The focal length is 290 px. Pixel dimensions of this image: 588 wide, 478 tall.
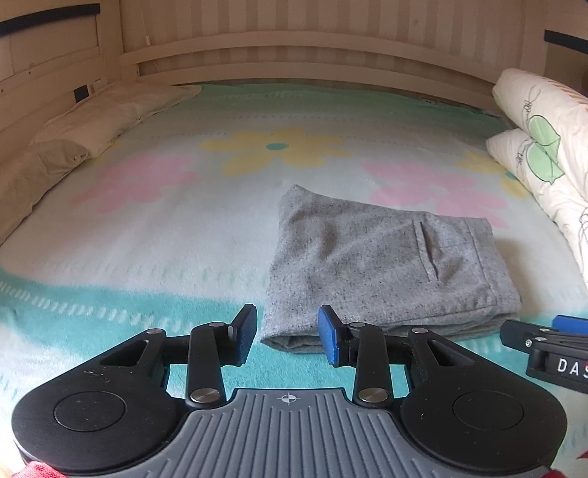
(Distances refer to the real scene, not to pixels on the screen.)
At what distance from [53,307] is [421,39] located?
4.092 ft

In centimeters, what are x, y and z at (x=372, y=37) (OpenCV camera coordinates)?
(28.1, -73.4, 82.5)

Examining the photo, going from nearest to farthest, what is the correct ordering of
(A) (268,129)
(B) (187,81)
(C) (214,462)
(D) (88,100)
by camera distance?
(C) (214,462) → (A) (268,129) → (D) (88,100) → (B) (187,81)

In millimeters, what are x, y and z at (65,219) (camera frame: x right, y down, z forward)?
(-420, -42, 404)

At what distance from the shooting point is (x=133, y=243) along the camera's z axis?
35.4 cm

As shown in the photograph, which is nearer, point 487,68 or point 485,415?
point 485,415

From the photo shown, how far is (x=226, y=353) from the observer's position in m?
0.099

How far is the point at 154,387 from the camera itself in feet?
0.198

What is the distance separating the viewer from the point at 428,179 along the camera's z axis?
482 mm

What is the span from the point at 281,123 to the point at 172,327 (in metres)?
0.589

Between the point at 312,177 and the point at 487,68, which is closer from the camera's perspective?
the point at 312,177

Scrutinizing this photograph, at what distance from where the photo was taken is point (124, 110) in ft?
2.550

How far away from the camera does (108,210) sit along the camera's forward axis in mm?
419

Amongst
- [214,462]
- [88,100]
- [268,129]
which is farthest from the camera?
[88,100]

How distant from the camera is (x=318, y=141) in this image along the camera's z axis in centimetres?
59.6

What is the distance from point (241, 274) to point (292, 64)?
0.960 m

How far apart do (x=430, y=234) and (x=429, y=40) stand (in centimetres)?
94.5

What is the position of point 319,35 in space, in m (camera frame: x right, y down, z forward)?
(0.095, -0.748, 0.855)

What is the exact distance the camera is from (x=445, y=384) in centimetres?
6.1

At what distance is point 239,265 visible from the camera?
32.1cm

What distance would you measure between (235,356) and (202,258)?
0.247 m

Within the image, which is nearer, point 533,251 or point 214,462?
point 214,462

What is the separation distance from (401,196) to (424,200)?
4.1cm
